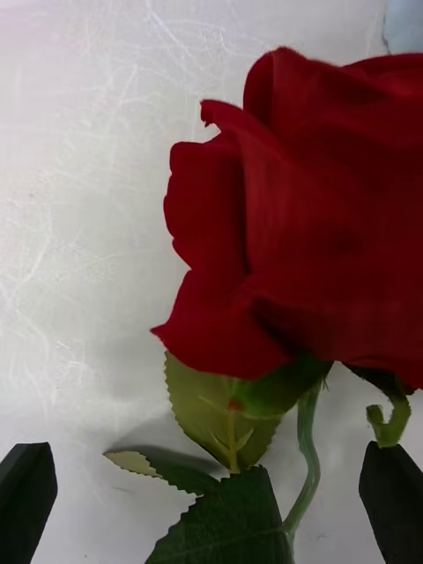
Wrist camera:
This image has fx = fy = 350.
### Calculate the distance from the spot at pixel (97, 404) to the spot at pixel (217, 497).
(A) 7 centimeters
(B) 10 centimeters
(A)

### How distant is the spot at pixel (279, 474) from the spot at pixel (117, 138)?
(A) 13 centimeters
(B) 19 centimeters
(A)

### Which is further off, the spot at pixel (217, 497) or the spot at pixel (97, 404)?
(A) the spot at pixel (217, 497)
(B) the spot at pixel (97, 404)
(B)

### Can you tell how far the spot at pixel (61, 441) is from the camera?
(A) 8 centimeters
(B) 14 centimeters
(B)

### Estimate how far the spot at pixel (61, 441) lies from the spot at pixel (35, 397) in the physical scene. Report lengths in cm. Round it.
2 centimeters

### What's the distance from my viewpoint to the spot at pixel (279, 474)?
(A) 2 centimeters
(B) 13 centimeters
(C) 6 centimeters
(D) 3 centimeters
(B)

### Give the depth of the spot at pixel (326, 452) relative to the camera.
(A) 7 centimeters
(B) 13 centimeters
(B)

